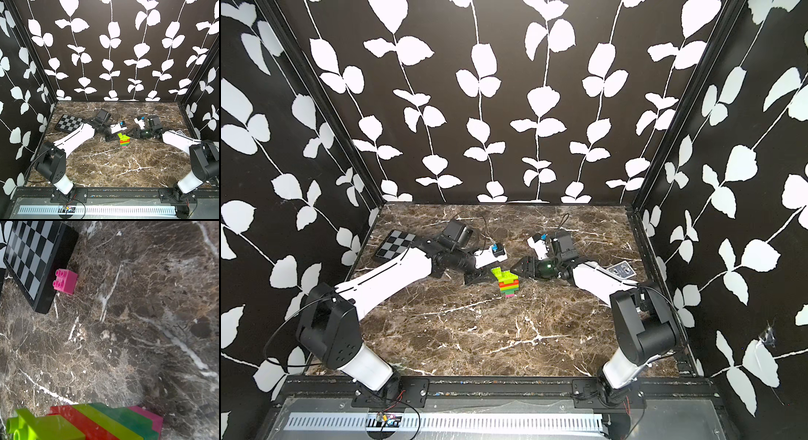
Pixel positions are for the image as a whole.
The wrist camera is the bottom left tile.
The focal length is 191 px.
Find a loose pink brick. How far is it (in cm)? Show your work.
Pixel: (65, 280)
Edges: (55, 278), (76, 284)
Size in pixels = sqrt((76 - 55)^2 + (284 - 278)^2) = 22 px
Actual size ≈ 3.6 cm
Distance from the camera = focal length * actual size / size in pixels = 191 * 3.6 / 22 = 31.3 cm
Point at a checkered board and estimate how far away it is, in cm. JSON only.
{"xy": [39, 250], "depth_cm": 35.4}
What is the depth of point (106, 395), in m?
0.236
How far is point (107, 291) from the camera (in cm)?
25.1
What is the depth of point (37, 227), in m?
0.371
